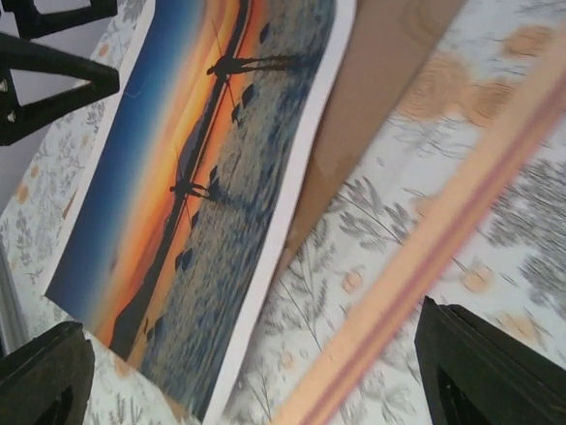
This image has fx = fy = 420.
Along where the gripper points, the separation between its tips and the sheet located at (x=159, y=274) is 0.223 metres.
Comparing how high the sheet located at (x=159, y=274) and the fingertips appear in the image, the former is higher.
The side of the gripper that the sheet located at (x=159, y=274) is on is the left.
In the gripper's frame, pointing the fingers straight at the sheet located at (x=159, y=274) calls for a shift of 0.080 metres to the left and 0.144 metres down.
